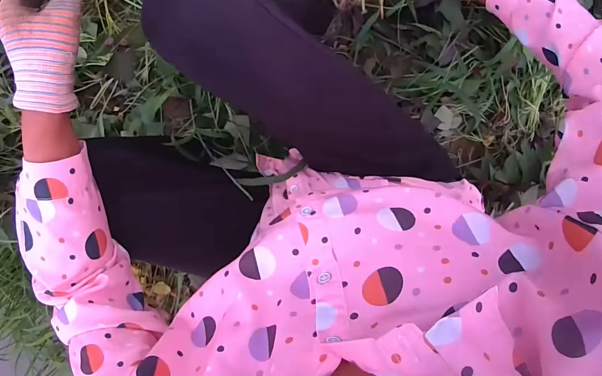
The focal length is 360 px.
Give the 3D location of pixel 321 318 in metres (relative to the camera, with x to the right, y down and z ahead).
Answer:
(0.017, 0.091, 0.239)

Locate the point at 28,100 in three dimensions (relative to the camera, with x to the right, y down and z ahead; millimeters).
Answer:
(-209, -65, 211)

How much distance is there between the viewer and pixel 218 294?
0.996 ft

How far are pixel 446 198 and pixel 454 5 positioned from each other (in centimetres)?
43.4

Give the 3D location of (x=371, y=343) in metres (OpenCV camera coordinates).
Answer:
(0.040, 0.082, 0.176)

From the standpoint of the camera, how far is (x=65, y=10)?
0.637ft

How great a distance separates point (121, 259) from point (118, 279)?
0.030 m

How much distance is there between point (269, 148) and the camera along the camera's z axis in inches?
25.90

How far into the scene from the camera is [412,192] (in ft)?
1.003

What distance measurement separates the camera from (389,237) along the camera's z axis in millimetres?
275

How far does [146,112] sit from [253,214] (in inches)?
10.64

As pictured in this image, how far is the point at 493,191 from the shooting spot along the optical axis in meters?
0.699

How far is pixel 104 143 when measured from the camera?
42.9cm

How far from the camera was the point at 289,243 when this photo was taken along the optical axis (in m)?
0.312

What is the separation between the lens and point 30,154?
230 mm
